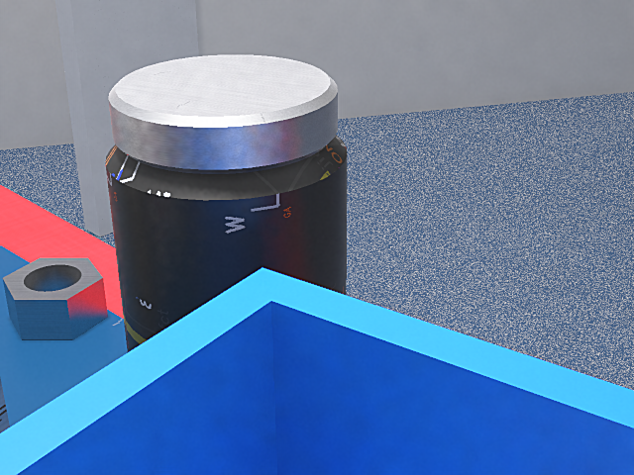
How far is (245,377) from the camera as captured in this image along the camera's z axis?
205 mm

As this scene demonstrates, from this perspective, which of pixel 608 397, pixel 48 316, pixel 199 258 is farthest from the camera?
pixel 48 316

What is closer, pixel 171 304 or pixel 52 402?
pixel 52 402

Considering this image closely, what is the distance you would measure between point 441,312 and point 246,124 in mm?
1995

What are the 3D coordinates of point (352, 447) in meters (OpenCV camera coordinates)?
(0.008, 0.048, 0.209)

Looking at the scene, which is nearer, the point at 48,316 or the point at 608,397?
the point at 608,397

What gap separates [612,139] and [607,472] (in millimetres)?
3245

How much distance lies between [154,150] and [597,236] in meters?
2.454

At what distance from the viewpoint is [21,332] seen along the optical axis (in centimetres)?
33.0

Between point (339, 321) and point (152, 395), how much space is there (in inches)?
1.70

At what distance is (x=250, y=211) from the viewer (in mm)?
230

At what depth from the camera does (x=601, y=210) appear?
2698 mm

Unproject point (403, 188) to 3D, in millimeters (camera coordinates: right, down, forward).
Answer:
(268, -152, 2856)

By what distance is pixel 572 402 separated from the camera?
0.171 m

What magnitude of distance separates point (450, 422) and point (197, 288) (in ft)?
0.266

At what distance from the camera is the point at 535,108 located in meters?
3.552

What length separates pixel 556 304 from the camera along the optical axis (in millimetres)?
2212

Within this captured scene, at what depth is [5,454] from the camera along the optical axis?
15.9 centimetres

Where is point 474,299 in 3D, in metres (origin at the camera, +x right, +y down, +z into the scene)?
(0.380, 0.150, 2.237)

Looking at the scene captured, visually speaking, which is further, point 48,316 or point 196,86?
point 48,316

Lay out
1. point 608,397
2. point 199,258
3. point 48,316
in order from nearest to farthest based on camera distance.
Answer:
point 608,397, point 199,258, point 48,316

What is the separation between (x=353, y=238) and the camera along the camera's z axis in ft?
8.335

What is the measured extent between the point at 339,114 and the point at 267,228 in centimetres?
325.0
